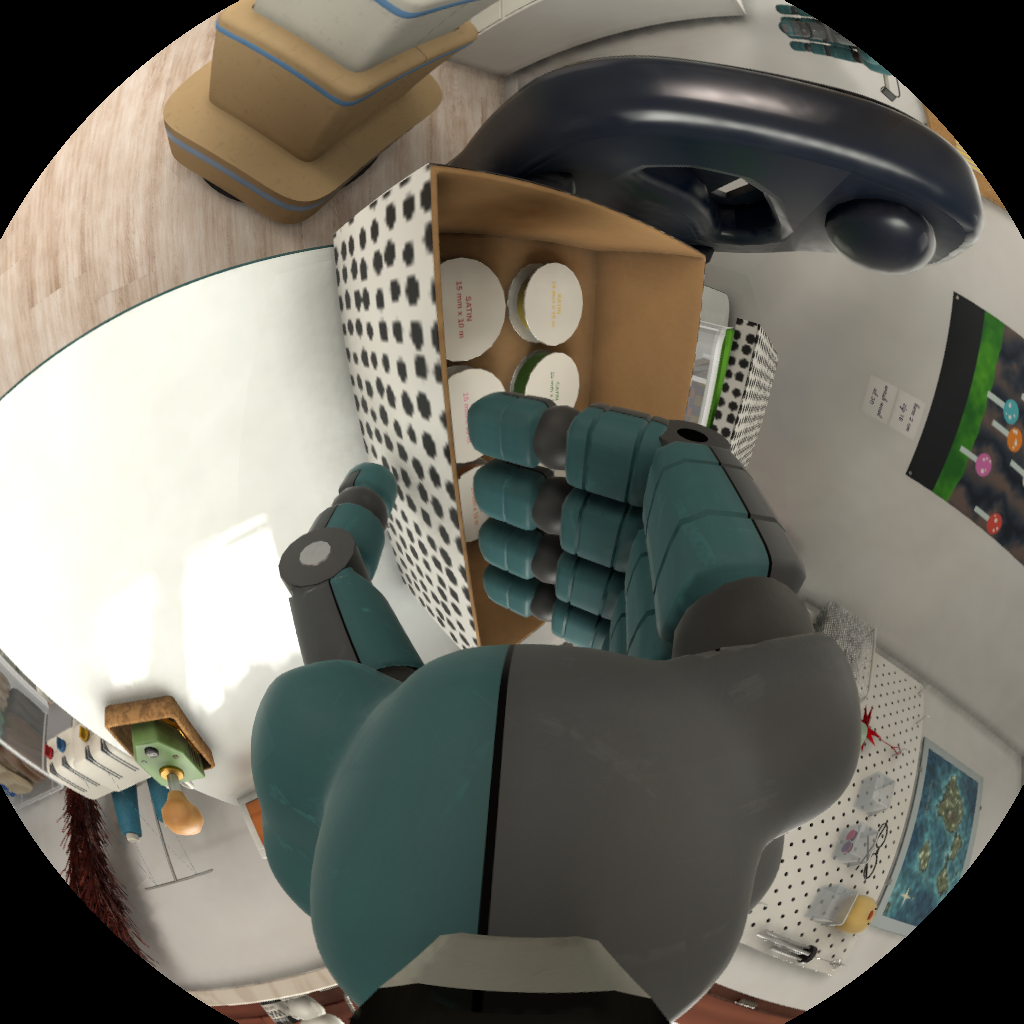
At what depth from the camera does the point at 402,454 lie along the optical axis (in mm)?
172

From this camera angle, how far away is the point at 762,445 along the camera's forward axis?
2.224ft

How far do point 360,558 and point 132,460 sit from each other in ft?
0.538

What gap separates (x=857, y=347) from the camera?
1.315ft

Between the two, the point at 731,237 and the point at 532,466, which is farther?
the point at 731,237

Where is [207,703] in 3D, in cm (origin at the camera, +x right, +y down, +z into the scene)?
(-26.8, 16.8, 19.0)

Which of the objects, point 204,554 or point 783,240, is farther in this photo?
point 783,240

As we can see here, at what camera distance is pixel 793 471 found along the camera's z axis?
2.084 ft

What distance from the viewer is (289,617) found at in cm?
23.1

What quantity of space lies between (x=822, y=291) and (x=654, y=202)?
54.2cm

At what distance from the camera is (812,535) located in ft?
2.104

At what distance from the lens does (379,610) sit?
0.097m

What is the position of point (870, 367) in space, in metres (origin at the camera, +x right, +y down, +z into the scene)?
(0.728, -0.294, 0.394)

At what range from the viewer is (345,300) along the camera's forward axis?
156mm

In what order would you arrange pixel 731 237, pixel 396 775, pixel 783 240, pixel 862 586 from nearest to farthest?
pixel 396 775
pixel 783 240
pixel 731 237
pixel 862 586

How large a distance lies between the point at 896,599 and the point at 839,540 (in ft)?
0.822

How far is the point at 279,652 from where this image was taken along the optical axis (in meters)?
0.234

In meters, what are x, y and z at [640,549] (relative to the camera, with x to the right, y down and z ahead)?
(0.038, 0.011, 0.097)

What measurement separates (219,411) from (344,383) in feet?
0.266

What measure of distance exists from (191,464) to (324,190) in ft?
2.276

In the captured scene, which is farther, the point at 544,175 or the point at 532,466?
the point at 544,175

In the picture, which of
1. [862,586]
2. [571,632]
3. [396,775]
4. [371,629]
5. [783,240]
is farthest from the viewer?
[862,586]

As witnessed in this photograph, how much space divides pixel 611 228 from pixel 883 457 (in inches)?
30.98
